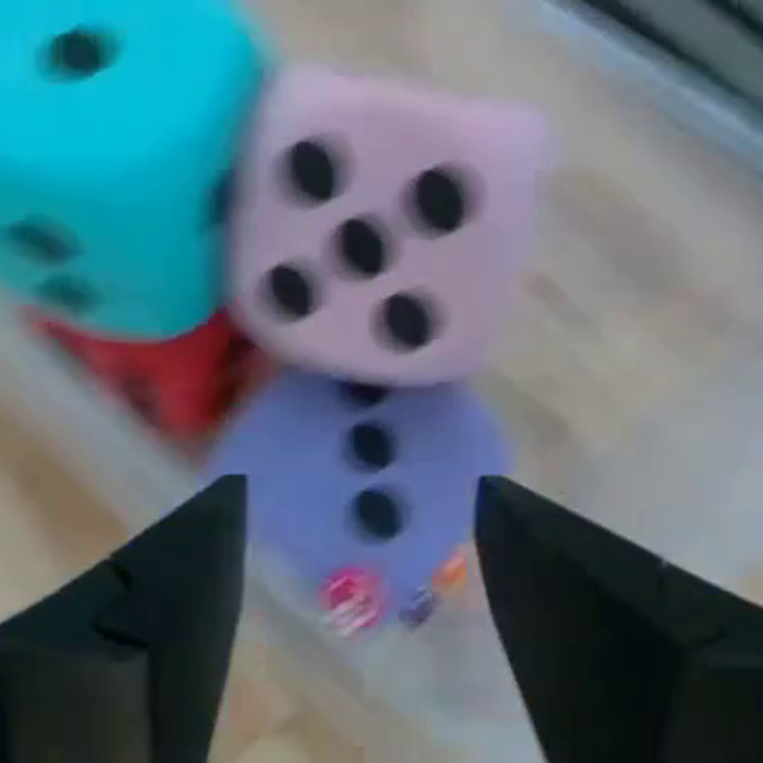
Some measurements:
gripper tip distance to the lavender die at (x=361, y=467) = 107 millimetres
